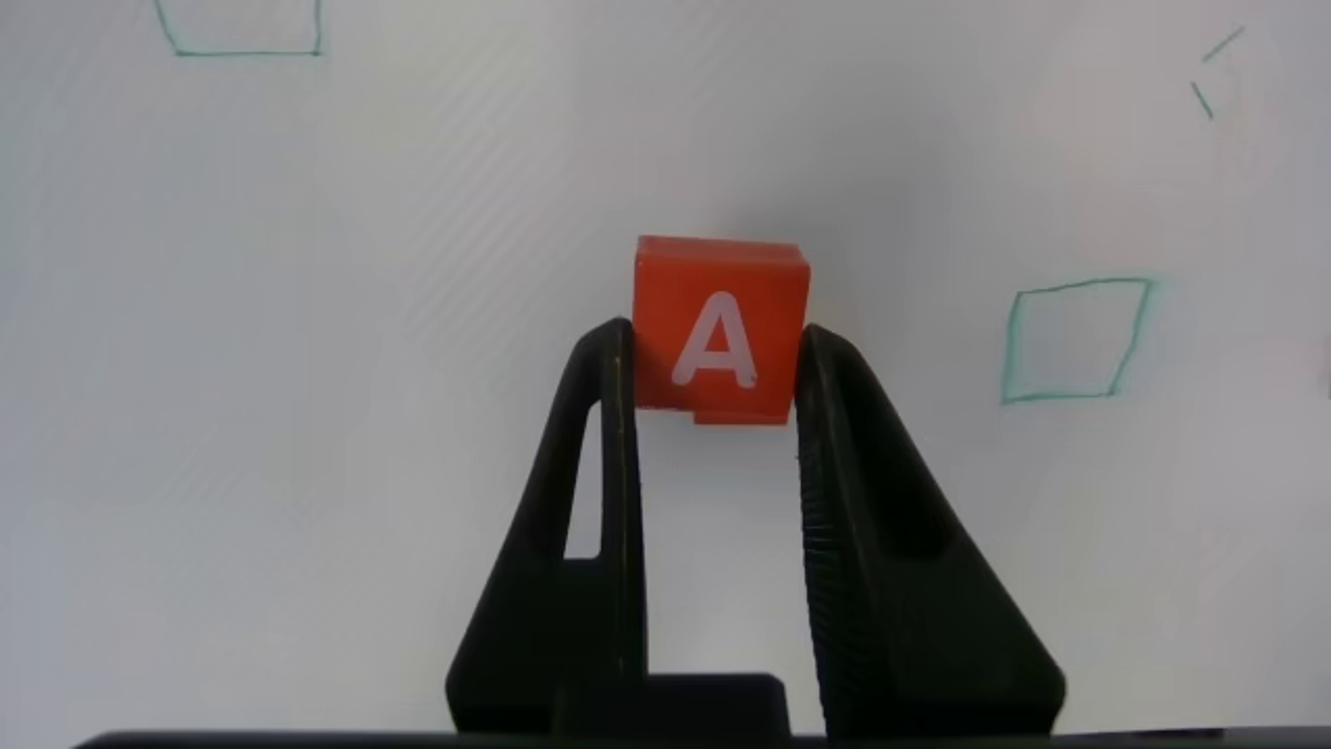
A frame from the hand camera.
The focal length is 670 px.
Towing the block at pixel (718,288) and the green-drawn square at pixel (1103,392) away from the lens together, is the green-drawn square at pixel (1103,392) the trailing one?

no

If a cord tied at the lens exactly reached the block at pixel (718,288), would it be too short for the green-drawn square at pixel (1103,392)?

yes

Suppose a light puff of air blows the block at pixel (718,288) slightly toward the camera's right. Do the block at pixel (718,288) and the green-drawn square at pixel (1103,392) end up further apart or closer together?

closer together

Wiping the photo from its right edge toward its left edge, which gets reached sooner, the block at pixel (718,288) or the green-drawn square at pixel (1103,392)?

the green-drawn square

